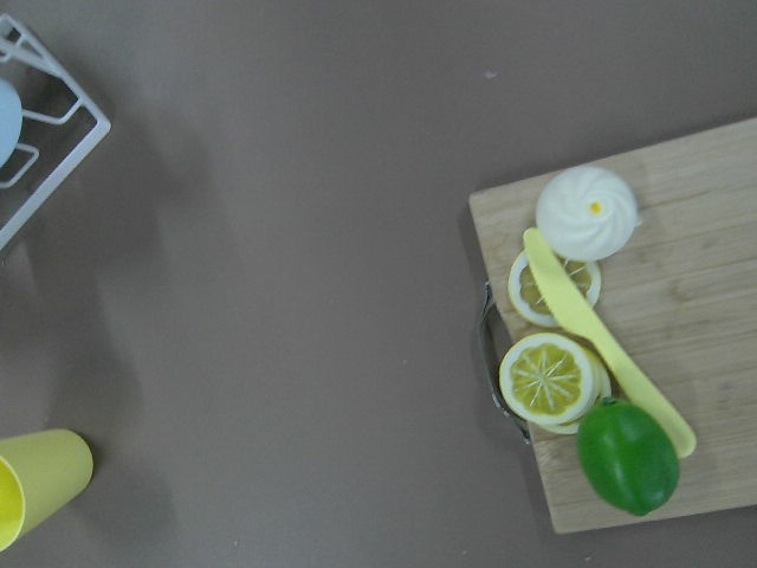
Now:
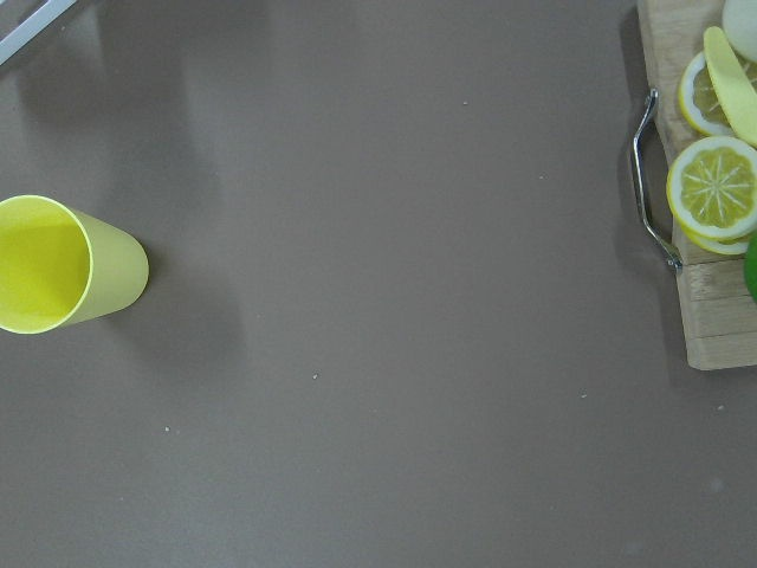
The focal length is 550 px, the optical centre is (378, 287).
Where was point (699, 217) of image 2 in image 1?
[531, 407]
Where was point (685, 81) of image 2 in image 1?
[511, 278]
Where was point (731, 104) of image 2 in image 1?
[552, 300]
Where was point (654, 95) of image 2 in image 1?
[489, 288]
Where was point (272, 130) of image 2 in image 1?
[175, 337]
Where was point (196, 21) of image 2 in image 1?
[104, 248]
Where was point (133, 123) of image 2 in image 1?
[66, 338]
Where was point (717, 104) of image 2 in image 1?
[541, 299]
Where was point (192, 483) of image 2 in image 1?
out of view
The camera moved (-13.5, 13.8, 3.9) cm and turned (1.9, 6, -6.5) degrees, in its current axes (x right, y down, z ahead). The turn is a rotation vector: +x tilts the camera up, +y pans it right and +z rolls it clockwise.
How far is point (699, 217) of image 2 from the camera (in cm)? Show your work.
Match in image 1: (531, 407)
Lens distortion: small
Corrected for the turn = (531, 407) rotated by (-1.9, -6, 6.5) degrees = (456, 437)
Shift in x = 456 − 699 = -243 px
Pixels from centre = 456 − 378 = 78 px
Depth = (focal length × move right − pixels from centre × move ahead) ÷ shift = (550 × (-13.5) − 78 × 3.9) ÷ (-243) = (-7425 − 304.2) ÷ (-243) = -7729.2 ÷ (-243) = 31.8 cm
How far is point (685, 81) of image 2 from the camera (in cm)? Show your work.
Match in image 1: (511, 278)
Lens distortion: small
Corrected for the turn = (511, 278) rotated by (-1.9, -6, 6.5) degrees = (451, 308)
Shift in x = 451 − 685 = -234 px
Pixels from centre = 451 − 378 = 73 px
Depth = (focal length × move right − pixels from centre × move ahead) ÷ shift = (550 × (-13.5) − 73 × 3.9) ÷ (-234) = (-7425 − 284.7) ÷ (-234) = -7709.7 ÷ (-234) = 32.9 cm
